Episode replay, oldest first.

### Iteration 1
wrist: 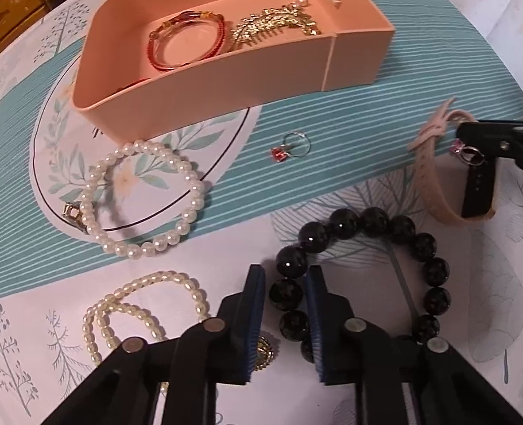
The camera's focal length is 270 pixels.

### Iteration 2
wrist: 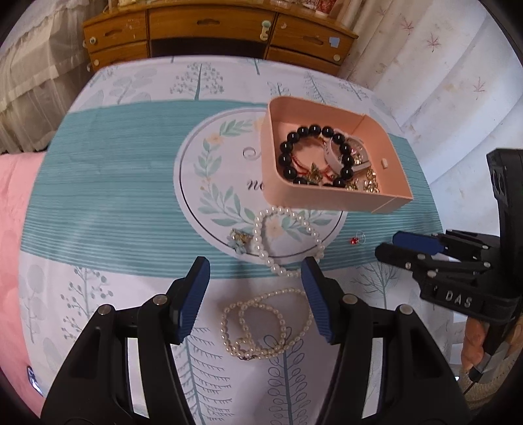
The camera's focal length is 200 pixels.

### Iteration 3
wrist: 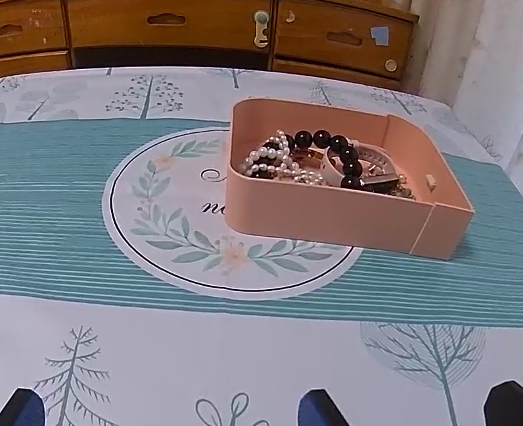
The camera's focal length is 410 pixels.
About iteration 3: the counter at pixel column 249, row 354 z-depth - 20.9 cm
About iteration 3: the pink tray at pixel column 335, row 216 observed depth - 26.9 cm
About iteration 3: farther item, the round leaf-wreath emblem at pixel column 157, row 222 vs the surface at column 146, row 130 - The surface at column 146, row 130
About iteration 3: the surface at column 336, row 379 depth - 20.5 cm
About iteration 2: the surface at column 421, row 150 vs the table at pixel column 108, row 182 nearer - The table at pixel column 108, row 182
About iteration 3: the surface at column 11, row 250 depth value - 24.0 cm
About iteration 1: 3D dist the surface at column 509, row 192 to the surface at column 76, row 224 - 28.0 cm
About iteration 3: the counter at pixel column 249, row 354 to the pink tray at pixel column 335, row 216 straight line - 11.0 cm
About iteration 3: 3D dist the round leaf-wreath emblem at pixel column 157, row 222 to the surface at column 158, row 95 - 22.1 cm
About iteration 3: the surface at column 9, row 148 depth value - 33.4 cm
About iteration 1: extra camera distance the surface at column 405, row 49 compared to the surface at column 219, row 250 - 2.2 cm
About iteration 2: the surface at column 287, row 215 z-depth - 20.2 cm
